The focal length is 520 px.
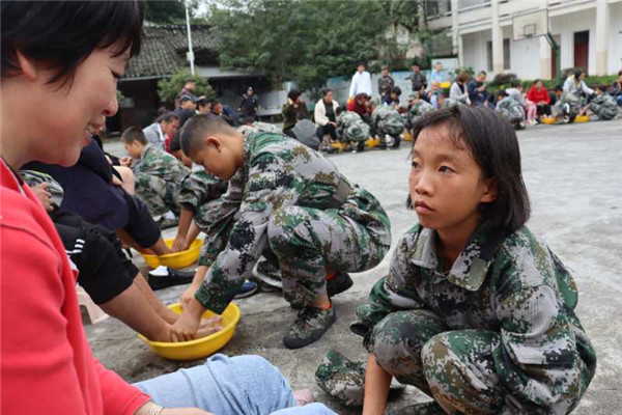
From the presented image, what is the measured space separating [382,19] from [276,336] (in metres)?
19.6

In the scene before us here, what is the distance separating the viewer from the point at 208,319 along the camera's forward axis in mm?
2357

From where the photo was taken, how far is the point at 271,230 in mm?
2074

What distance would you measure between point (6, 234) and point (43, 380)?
0.17 m

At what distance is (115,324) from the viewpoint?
2.61 metres

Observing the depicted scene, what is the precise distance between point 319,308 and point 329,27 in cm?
1873

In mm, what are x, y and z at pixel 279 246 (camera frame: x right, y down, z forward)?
(-128, 157, 2090)

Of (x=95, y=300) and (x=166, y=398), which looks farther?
(x=95, y=300)

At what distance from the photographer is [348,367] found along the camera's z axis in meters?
1.75

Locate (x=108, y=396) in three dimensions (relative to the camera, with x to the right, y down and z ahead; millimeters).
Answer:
(-417, 389, 1065)

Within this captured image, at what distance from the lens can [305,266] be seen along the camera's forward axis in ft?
7.09

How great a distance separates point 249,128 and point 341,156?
663 centimetres

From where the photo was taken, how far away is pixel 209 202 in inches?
128

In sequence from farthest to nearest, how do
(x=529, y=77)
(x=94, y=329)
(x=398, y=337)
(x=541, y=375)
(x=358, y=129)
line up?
(x=529, y=77)
(x=358, y=129)
(x=94, y=329)
(x=398, y=337)
(x=541, y=375)

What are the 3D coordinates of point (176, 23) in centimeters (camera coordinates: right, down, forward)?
(-619, -848, 2386)

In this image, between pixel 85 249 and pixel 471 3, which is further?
pixel 471 3

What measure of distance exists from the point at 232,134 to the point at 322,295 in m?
0.83

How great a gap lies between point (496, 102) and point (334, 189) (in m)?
11.8

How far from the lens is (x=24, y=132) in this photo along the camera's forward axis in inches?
29.3

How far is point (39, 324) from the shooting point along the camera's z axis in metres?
0.59

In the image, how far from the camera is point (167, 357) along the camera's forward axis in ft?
6.82

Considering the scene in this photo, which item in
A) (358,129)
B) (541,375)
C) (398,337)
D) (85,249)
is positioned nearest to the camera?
(541,375)

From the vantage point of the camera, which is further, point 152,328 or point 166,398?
point 152,328
